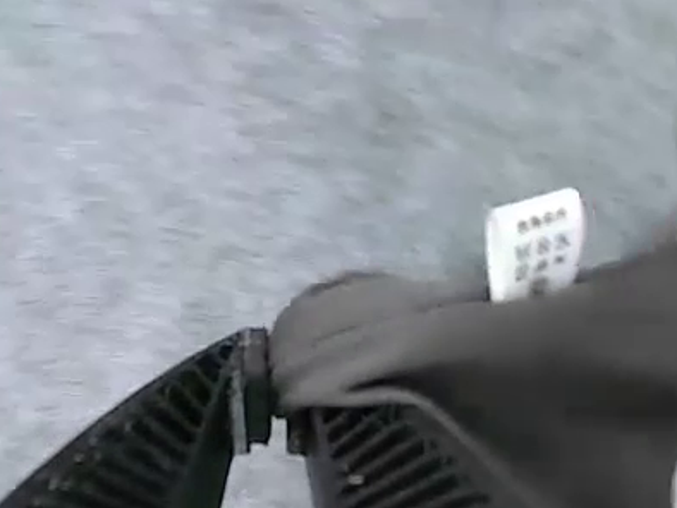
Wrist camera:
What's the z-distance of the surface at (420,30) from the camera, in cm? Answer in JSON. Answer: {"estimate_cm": 20.9}
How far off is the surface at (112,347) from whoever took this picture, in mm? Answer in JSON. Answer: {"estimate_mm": 230}
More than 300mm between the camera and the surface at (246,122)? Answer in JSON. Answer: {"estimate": false}
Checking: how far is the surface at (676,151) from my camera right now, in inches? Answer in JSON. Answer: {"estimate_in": 8.0}
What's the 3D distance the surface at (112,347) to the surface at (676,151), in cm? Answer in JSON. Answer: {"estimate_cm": 16.3}
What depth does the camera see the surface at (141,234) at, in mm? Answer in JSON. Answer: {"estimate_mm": 225}
